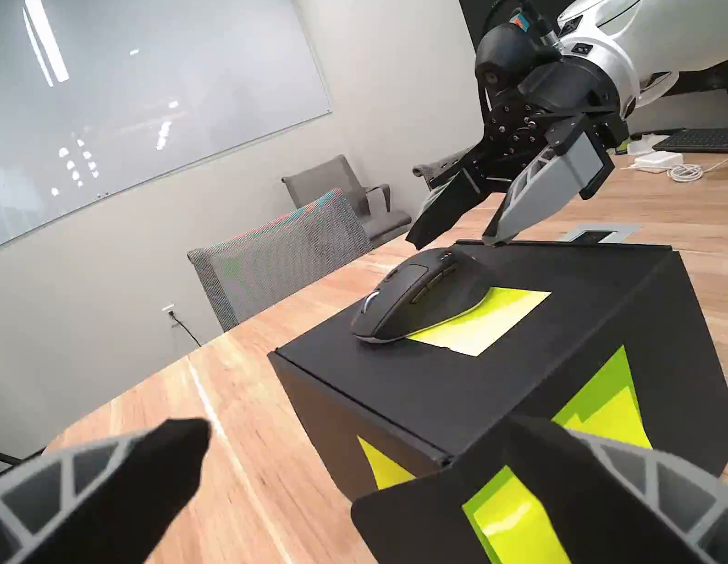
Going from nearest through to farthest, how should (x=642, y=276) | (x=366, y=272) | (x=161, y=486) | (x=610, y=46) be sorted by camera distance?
(x=161, y=486), (x=642, y=276), (x=610, y=46), (x=366, y=272)

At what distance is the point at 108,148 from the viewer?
2.293 m

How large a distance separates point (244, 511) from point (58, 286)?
238.8 cm

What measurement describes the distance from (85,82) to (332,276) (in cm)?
208.9

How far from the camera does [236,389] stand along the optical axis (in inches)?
26.75

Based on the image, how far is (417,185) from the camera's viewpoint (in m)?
2.488

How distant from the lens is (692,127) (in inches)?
47.02

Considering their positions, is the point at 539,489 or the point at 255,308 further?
the point at 255,308

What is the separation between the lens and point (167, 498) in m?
0.085

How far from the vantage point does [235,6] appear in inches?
98.99

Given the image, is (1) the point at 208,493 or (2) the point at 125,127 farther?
(2) the point at 125,127

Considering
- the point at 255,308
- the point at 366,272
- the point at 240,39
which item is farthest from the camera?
the point at 240,39

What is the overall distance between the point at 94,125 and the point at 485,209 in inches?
85.36

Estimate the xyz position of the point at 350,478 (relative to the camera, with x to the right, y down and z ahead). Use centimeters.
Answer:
(-1.0, 14.8, 32.6)

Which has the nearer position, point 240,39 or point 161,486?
point 161,486

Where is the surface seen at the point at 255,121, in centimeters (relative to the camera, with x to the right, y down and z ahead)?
(-64.6, -96.5, 264.0)

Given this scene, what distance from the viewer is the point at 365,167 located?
2.859m

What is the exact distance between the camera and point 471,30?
1549 mm

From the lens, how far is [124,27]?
2.253 metres

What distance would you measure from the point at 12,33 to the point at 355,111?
1933 millimetres

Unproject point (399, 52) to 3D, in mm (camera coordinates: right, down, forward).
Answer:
(174, -1104, 2104)

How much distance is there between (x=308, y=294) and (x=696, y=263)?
2.387ft

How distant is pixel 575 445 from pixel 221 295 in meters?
1.071
